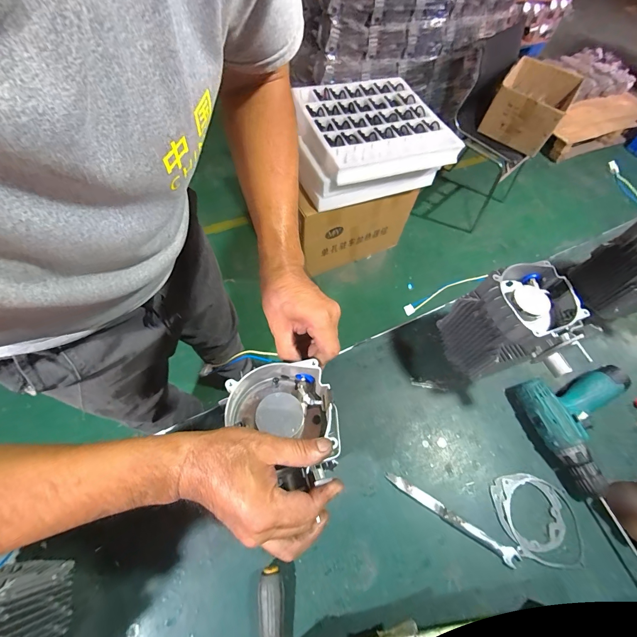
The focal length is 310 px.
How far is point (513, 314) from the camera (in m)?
0.458
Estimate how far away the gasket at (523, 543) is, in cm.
47.6
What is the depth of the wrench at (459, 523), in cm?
47.1
